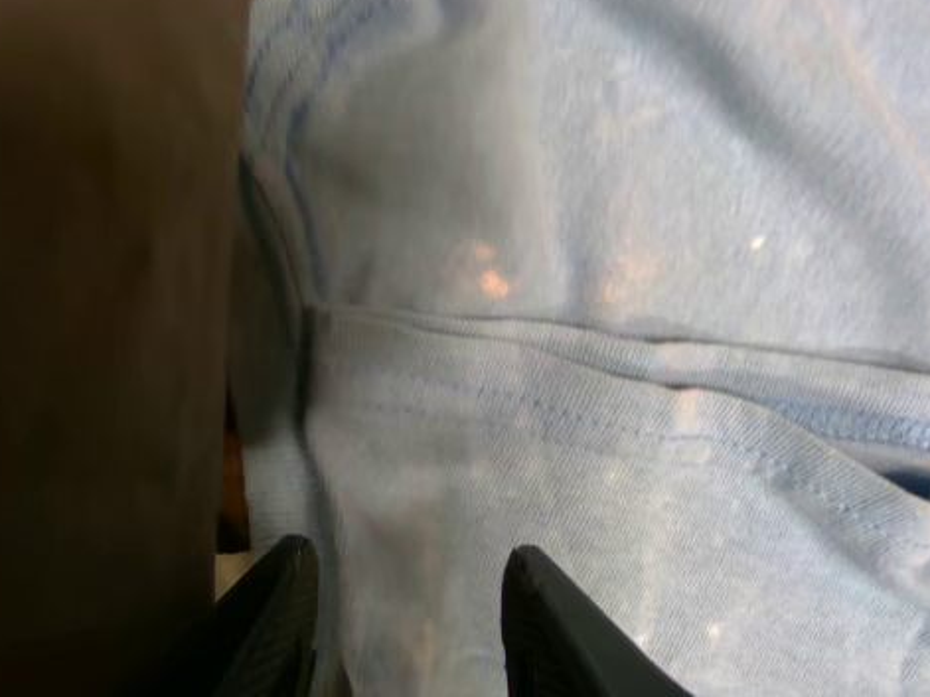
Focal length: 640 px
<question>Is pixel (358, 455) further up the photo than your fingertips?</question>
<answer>yes</answer>
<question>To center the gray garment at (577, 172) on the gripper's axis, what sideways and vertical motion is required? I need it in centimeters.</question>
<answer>right by 2.9 centimeters, then up by 4.9 centimeters</answer>
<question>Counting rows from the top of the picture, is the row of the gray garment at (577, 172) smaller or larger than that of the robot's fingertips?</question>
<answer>smaller</answer>
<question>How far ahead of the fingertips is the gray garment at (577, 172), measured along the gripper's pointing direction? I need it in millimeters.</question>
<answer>44 millimeters</answer>
